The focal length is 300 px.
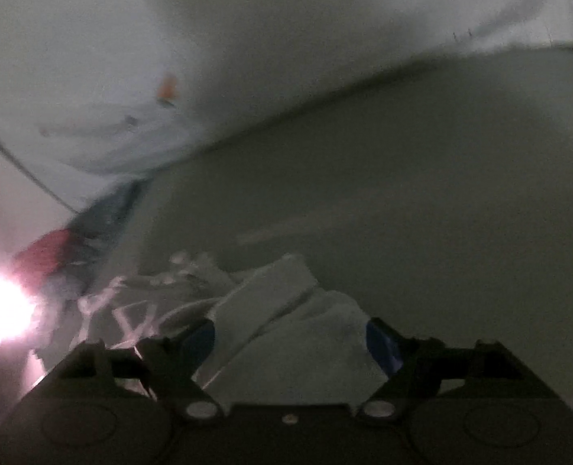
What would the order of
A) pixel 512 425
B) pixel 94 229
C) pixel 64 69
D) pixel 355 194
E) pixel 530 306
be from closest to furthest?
pixel 512 425
pixel 530 306
pixel 355 194
pixel 64 69
pixel 94 229

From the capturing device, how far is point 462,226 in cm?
20.7

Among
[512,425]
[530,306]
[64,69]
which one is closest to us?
[512,425]

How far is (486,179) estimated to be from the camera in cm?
21.9

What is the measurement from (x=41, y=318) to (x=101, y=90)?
516 mm

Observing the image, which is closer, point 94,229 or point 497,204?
point 497,204

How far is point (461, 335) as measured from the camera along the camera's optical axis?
6.37 inches

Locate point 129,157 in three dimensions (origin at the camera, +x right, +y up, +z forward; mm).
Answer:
(-341, 167, 580)

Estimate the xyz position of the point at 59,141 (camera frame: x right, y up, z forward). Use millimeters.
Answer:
(-533, 223, 537)

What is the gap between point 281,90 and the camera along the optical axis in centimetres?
44.1

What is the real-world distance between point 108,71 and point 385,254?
1.762ft

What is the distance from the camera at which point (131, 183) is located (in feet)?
2.14

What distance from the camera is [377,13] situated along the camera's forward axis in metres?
0.32

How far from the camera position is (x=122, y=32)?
359 millimetres

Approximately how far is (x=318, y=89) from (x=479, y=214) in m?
0.32

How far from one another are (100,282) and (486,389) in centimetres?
62.0

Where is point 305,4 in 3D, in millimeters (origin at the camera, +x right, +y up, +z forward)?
(24, 317, 328)

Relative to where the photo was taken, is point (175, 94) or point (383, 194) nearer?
point (383, 194)

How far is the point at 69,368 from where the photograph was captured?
0.07 m

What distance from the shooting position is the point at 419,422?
0.151ft

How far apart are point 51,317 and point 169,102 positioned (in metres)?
0.53

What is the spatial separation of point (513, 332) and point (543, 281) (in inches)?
1.78
